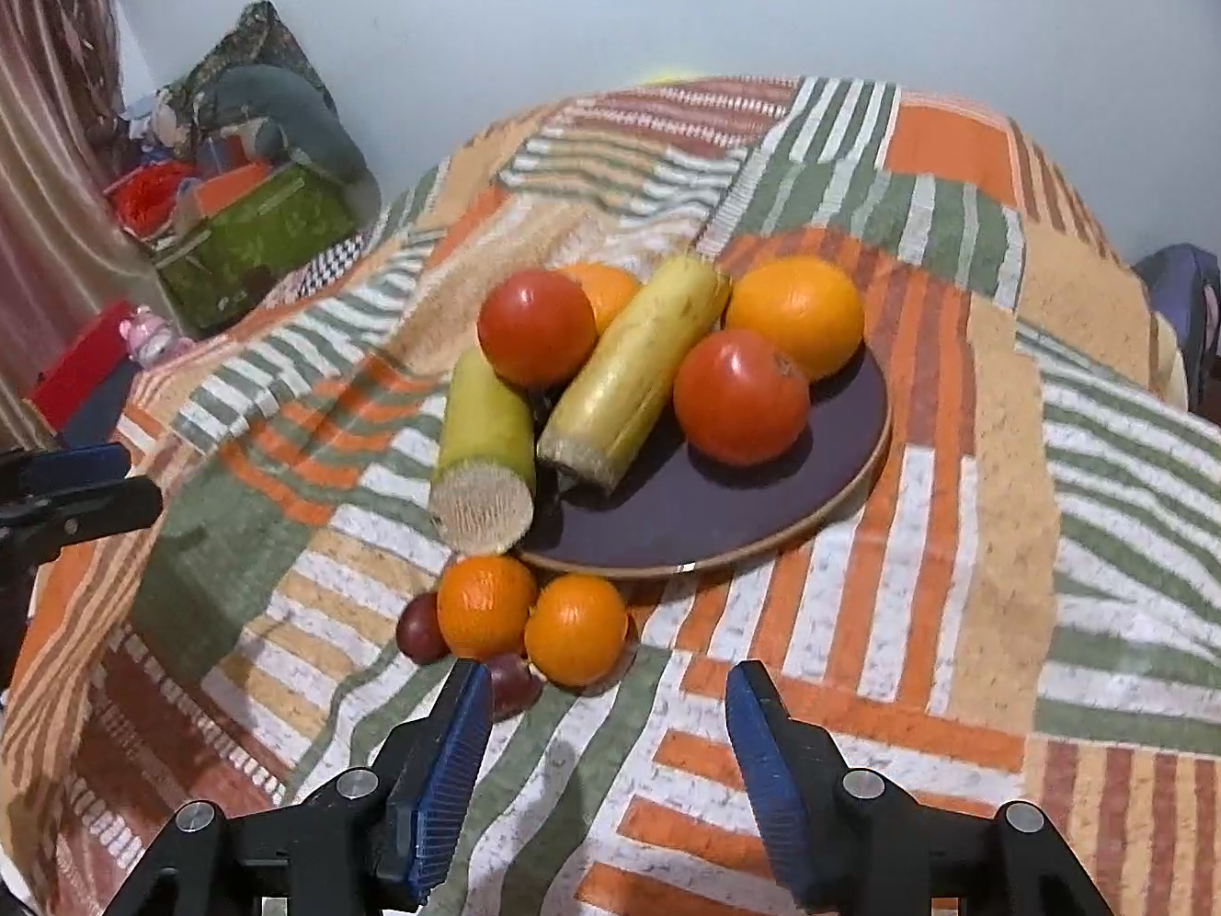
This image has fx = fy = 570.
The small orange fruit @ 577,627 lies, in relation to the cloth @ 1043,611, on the left side of it in the image.
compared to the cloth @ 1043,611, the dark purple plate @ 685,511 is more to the left in this shot.
